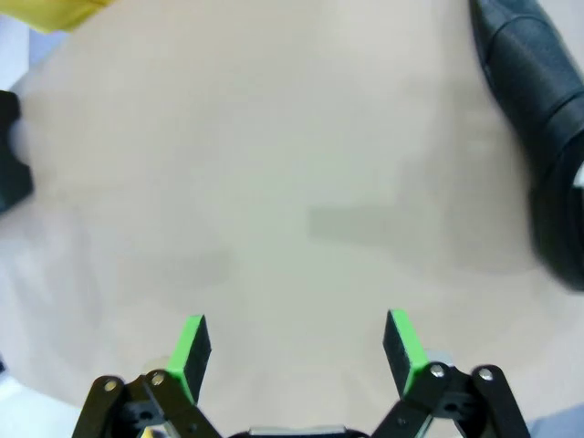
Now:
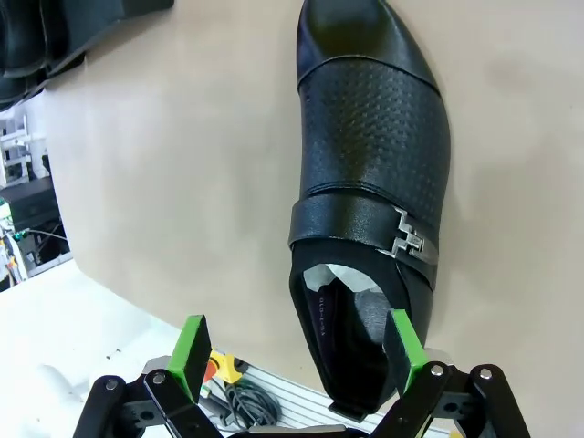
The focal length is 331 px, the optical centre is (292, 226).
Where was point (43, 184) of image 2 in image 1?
out of view
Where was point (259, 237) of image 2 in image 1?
[119, 340]
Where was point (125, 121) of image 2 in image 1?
[24, 269]
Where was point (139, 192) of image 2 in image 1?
[44, 319]
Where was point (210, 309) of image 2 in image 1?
hidden
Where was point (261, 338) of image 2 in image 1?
hidden
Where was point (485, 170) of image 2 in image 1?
[214, 278]
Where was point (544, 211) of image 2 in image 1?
[258, 294]
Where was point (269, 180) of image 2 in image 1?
[112, 304]
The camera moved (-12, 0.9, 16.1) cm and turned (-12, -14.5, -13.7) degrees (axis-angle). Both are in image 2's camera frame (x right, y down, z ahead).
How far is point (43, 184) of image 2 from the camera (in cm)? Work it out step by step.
In image 1: out of view, so can't triangulate
Estimated depth: about 218.3 cm
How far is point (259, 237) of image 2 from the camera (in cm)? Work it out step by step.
In image 1: (119, 340)
Lens distortion: too large to triangulate
Estimated depth: about 30.6 cm
